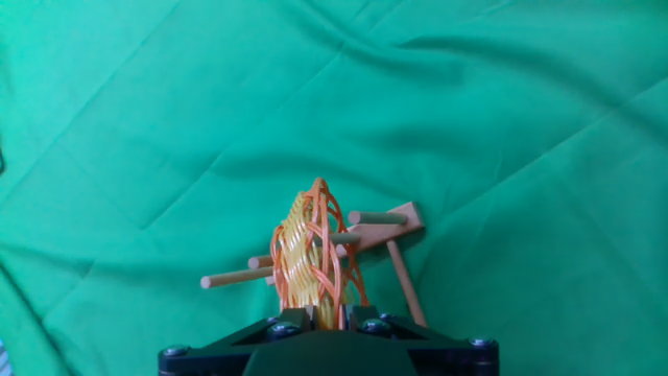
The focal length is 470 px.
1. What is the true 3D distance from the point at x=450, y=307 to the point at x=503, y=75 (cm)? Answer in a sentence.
That's roughly 18.3 cm.
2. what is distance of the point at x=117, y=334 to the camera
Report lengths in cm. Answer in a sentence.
It's roughly 53.0 cm from the lens.
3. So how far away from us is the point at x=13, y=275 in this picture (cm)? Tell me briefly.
62.1 cm or so.
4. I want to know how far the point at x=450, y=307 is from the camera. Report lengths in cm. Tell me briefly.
Depth: 37.0 cm.
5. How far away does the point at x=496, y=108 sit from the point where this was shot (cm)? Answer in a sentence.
The point at x=496, y=108 sits about 36.2 cm away.
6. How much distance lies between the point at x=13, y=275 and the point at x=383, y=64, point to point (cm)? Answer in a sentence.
That's roughly 55.9 cm.
